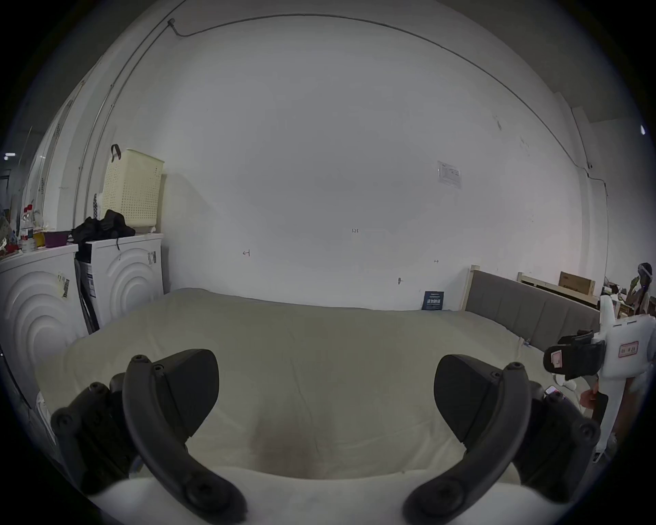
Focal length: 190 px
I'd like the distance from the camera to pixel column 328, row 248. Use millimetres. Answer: I'd estimate 1159 mm.
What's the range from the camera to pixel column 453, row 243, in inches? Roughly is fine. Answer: About 48 in.
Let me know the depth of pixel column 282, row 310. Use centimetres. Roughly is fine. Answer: The depth is 101 cm.
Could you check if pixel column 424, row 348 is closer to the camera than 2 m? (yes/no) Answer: yes
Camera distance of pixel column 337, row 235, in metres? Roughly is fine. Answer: It's about 1.15 m away.
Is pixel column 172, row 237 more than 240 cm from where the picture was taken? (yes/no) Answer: no
